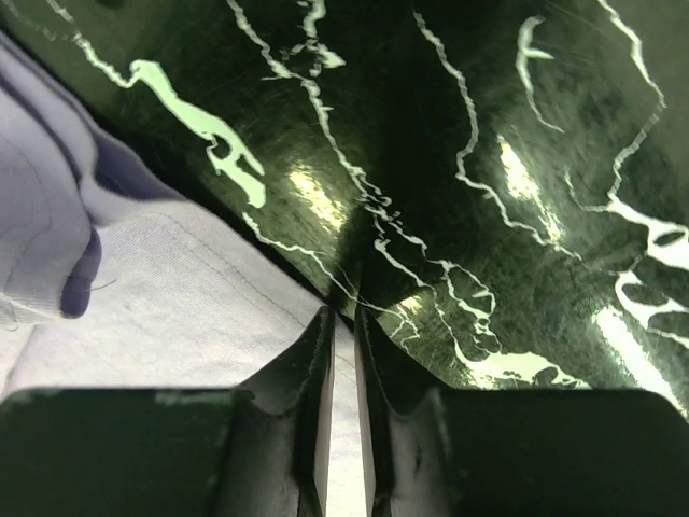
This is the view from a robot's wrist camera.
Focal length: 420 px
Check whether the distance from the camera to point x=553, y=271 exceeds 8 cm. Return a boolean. true
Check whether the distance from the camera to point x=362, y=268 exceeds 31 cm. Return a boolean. false
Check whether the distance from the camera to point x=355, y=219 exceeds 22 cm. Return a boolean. false
